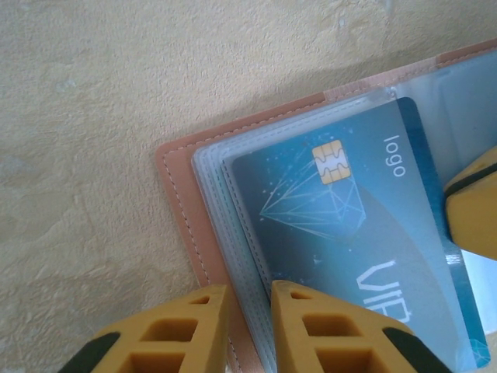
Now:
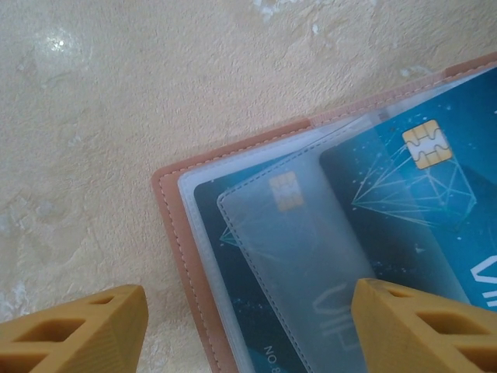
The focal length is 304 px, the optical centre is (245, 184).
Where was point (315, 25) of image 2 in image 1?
[342, 19]
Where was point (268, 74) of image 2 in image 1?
[298, 55]
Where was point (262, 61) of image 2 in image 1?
[293, 41]
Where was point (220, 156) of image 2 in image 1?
[246, 128]
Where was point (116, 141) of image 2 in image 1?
[125, 94]
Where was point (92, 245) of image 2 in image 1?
[79, 218]
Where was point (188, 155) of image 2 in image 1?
[211, 122]
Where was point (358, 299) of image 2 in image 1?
moved
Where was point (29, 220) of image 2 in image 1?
out of view
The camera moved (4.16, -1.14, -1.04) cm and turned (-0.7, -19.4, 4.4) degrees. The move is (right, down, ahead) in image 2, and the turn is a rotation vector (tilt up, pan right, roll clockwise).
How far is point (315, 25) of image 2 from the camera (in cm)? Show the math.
Same point in image 1: (342, 19)
Lens distortion: small
With the camera's turn undone = (342, 19) rotated by (0.7, 19.4, -4.4) degrees = (459, -30)
Disparity in x = 459 - 315 = 144 px
Pixels from centre = 459 - 245 = 214 px
Depth = (focal length · move right - pixels from centre · move ahead) / disparity = (304 · 4.16 - 214 · (-1.04)) / 144 = (1264.64 - (-222.56)) / 144 = 1487.2 / 144 = 10.3 cm
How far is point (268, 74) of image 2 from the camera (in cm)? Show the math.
Same point in image 1: (298, 55)
Lens distortion: small
With the camera's turn undone = (298, 55) rotated by (0.7, 19.4, -4.4) degrees = (404, 26)
Disparity in x = 404 - 268 = 136 px
Pixels from centre = 404 - 245 = 159 px
Depth = (focal length · move right - pixels from centre · move ahead) / disparity = (304 · 4.16 - 159 · (-1.04)) / 136 = (1264.64 - (-165.36)) / 136 = 1430 / 136 = 10.5 cm
